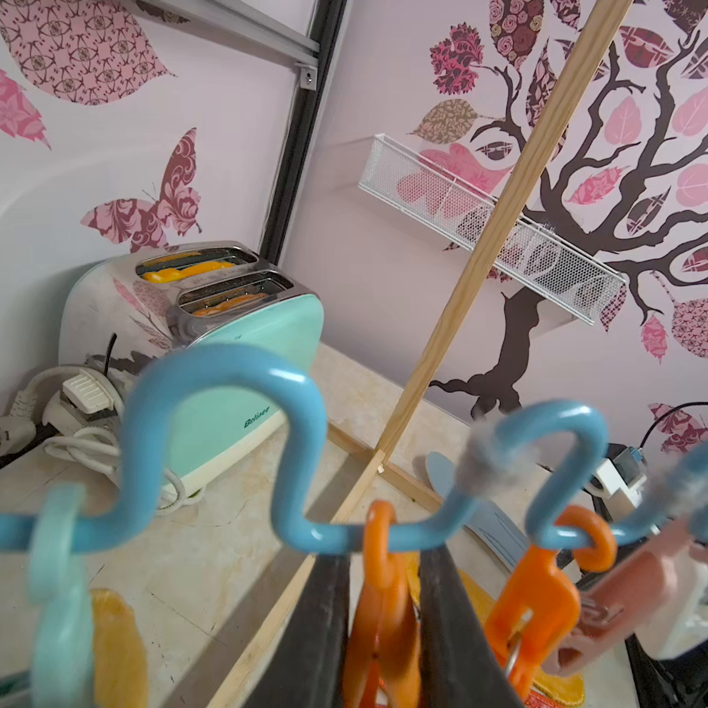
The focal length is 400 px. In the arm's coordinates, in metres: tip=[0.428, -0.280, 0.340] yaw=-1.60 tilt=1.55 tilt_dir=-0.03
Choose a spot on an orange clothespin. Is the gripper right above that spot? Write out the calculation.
Orange clothespin: at (385, 618)
Going straight down, the gripper lands at: (377, 562)
Error right in the image ≈ -0.001 m
Error up in the image ≈ -0.018 m
Image right, in the arm's axes = (cos(yaw), sin(yaw)) = (cos(-1.60), sin(-1.60)) = (-0.029, -1.000)
Image up, in the arm's axes = (-sin(yaw), cos(yaw)) = (1.000, -0.029)
Move = error right × image right + error up × image up = -0.001 × (-0.029, -1.000) + (-0.018) × (1.000, -0.029) = (-0.018, 0.002) m
New position = tip + move = (0.428, -0.280) + (-0.018, 0.002) = (0.410, -0.278) m
Length of the move = √((-0.018)² + 0.002²) = 0.018 m
Lined up (within 0.02 m)? 0.018 < 0.02, so yes
